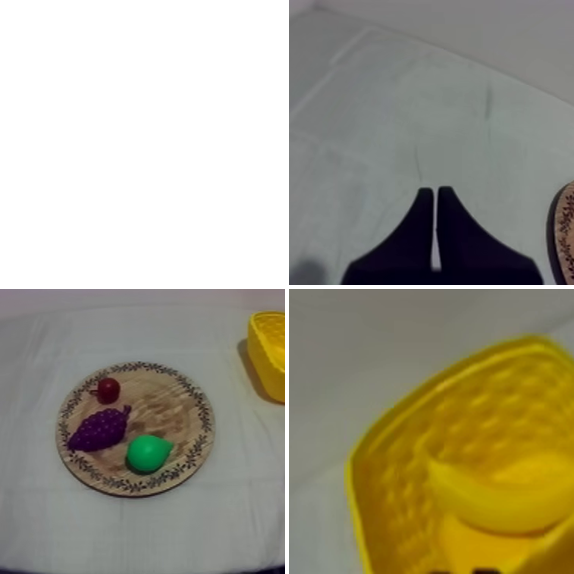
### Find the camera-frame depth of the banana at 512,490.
The depth is 0.477 m.

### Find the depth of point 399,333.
The depth is 0.635 m.

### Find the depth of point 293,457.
The depth is 0.683 m.

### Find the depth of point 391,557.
The depth is 0.394 m.

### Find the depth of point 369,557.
The depth is 0.353 m.

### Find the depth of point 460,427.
The depth is 0.486 m.

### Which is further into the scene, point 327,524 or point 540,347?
Point 327,524 is the farther one.

